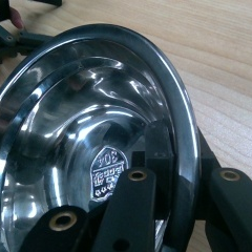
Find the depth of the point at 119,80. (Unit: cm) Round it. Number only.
16

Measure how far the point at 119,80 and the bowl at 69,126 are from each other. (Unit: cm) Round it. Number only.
6

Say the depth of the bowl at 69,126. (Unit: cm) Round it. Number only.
19

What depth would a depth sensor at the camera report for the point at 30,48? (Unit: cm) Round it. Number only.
24

